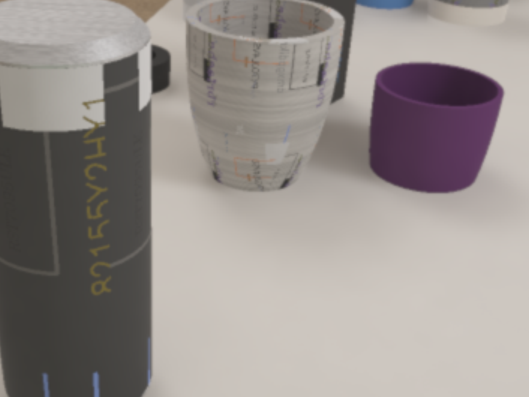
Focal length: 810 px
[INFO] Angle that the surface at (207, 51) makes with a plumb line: 1°
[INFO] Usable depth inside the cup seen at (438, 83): 47 millimeters
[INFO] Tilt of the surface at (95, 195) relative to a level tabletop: 90°
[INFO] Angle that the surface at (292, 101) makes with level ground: 85°
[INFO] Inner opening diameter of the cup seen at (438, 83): 60 millimeters
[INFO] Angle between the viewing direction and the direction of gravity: 61°
